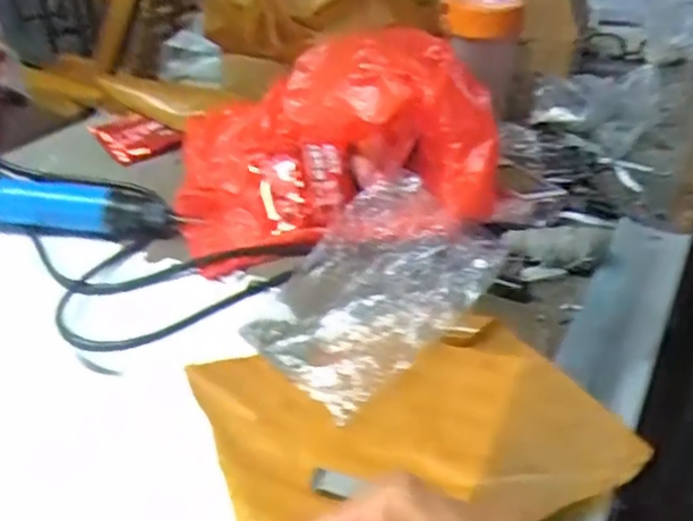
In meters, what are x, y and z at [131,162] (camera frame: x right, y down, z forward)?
(-0.215, -0.098, 0.707)

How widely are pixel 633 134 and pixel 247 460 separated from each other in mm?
537

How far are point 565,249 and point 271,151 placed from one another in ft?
0.856

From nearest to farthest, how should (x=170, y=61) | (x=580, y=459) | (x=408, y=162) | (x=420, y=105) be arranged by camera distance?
(x=580, y=459)
(x=420, y=105)
(x=408, y=162)
(x=170, y=61)

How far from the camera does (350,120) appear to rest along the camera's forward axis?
0.576 metres

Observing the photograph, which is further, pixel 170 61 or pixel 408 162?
pixel 170 61

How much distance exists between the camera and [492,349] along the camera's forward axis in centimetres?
43.1

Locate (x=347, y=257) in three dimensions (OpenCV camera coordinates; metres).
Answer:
(0.000, -0.002, 0.449)

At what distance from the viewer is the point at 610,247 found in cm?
51.8

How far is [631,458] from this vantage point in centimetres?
32.9

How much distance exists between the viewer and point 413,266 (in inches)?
17.76

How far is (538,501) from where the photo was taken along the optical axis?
1.081 ft

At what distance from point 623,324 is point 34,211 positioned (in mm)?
453

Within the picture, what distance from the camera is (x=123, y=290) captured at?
508 mm

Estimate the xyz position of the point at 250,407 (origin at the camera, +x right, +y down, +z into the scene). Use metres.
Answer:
(-0.054, 0.083, 0.401)

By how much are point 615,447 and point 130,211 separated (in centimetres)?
39.8

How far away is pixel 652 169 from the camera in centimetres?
66.9

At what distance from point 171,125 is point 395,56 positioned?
29.1 centimetres

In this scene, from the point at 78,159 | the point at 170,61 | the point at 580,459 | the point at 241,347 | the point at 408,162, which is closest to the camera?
the point at 580,459

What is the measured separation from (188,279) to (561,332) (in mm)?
263

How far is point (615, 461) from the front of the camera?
331 millimetres

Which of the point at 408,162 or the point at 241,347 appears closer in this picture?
the point at 241,347

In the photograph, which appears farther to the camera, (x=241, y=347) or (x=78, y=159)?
(x=78, y=159)
